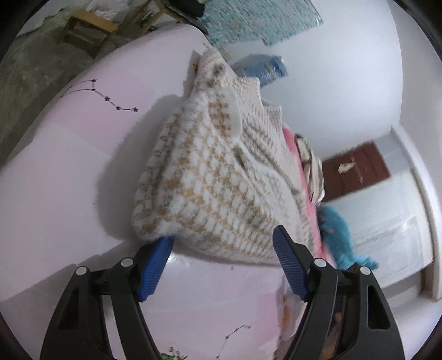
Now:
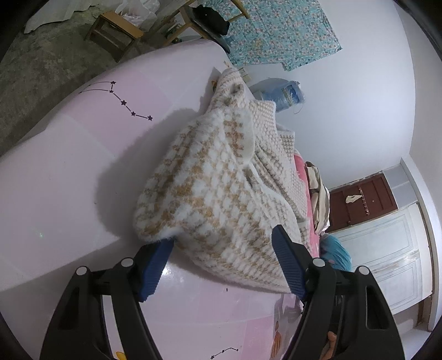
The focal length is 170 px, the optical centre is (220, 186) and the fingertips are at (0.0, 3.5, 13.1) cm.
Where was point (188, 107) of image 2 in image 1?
[172, 93]
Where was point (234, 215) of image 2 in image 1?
[227, 197]
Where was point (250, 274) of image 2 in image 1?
[252, 252]
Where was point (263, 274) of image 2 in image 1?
[264, 249]
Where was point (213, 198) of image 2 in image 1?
[202, 185]
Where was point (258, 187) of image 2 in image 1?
[250, 165]
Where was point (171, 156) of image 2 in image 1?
[160, 147]
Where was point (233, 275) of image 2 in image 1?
[237, 254]
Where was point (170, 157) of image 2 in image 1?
[159, 149]
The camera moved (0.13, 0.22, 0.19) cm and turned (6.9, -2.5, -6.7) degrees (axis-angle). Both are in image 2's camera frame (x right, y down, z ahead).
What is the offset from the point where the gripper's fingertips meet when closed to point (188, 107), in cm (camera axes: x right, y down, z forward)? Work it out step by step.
Match in image 1: (172, 93)
Lens distortion: too large to triangulate
Estimated depth ~ 19.6 cm
Right of the camera ~ -4.0 cm
Down from the camera ~ -10.0 cm
Offset = (right, down, depth) - fingertips = (-4.0, -10.0, 19.6) - (0.0, 3.5, 13.1) = (-4.0, -13.5, 6.5) cm
Between the fingers? no
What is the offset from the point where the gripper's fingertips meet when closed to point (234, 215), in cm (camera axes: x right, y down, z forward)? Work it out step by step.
Match in image 1: (227, 197)
Lens distortion: small
Corrected for the turn = (227, 197) rotated by (-6.9, 2.5, 6.7) degrees = (232, 219)
Shift in y = 219 - 215 = 4 px, too small to triangulate
Estimated depth ~ 12.8 cm
Right of the camera = (x - centre x) * depth / focal length = (234 - 220) * 12.8 / 170 = 1.1 cm
Down from the camera = (y - centre y) * depth / focal length = (215 - 186) * 12.8 / 170 = 2.2 cm
Offset = (right, down, depth) - fingertips = (1.1, 2.2, 12.8) - (0.0, 3.5, 13.1) = (1.1, -1.3, -0.3) cm
Between the fingers? maybe
